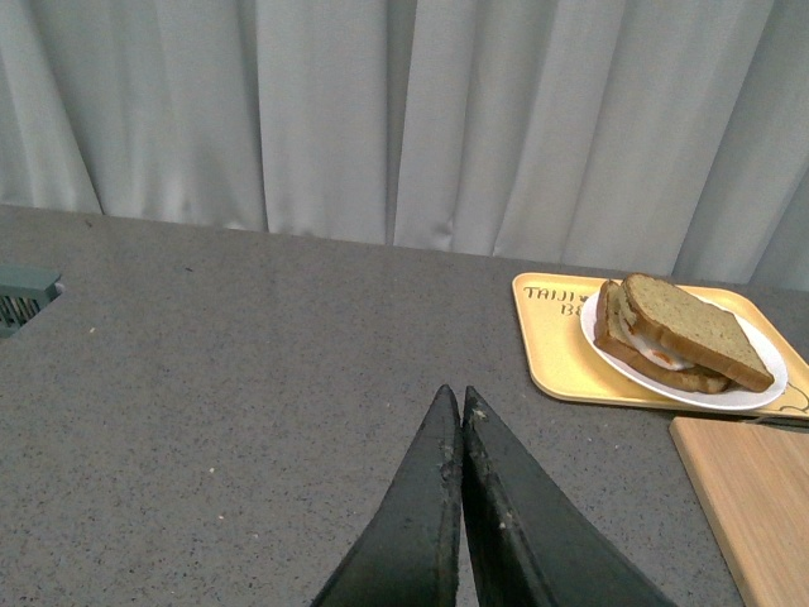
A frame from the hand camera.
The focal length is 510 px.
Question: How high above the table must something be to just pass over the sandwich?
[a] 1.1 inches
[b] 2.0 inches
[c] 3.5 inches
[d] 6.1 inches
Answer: c

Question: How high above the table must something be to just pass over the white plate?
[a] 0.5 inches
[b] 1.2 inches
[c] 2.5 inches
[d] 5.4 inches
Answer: b

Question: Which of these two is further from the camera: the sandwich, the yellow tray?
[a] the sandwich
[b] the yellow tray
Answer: b

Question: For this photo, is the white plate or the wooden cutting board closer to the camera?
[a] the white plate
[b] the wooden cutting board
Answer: b

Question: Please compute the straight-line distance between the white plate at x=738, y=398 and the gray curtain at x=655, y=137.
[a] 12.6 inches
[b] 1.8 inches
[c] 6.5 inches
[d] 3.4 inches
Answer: a

